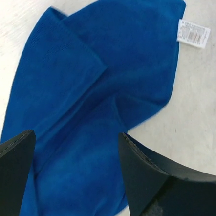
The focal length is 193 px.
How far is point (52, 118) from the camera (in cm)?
24.3
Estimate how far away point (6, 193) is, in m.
0.10
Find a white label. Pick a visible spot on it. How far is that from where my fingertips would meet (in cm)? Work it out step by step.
Where the fingertips would meet: pixel (75, 136), depth ~ 14.9 cm
White label: pixel (193, 32), depth ~ 23.3 cm
Forward = object depth - fingertip depth = 23.3 - 14.9 = 8.4 cm
Right of the fingertips ~ 14.2 cm
Down from the fingertips ~ -11.7 cm
Straight-line distance = sqrt(forward**2 + right**2 + down**2) = sqrt(8.4**2 + 14.2**2 + (-11.7)**2) = 20.2 cm
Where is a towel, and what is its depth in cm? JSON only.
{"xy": [92, 107], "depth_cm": 24.4}
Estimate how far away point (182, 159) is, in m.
0.27
